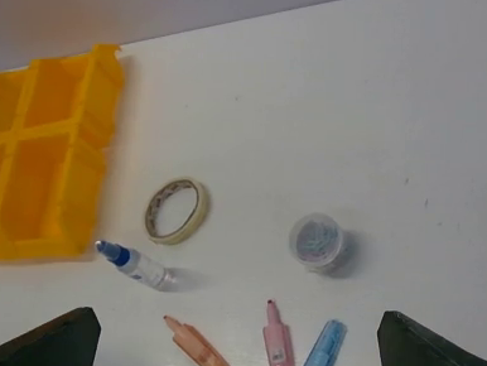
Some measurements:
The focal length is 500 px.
gripper has to go right for the blue-capped bottle at pixel (x=133, y=264)?
Options: No | Yes
No
How much further along its pointing direction must the tool tip go to reach the level of the blue-capped bottle at pixel (x=133, y=264)?
Options: 54.6 centimeters | 207.0 centimeters | 28.0 centimeters | 106.3 centimeters
28.0 centimeters
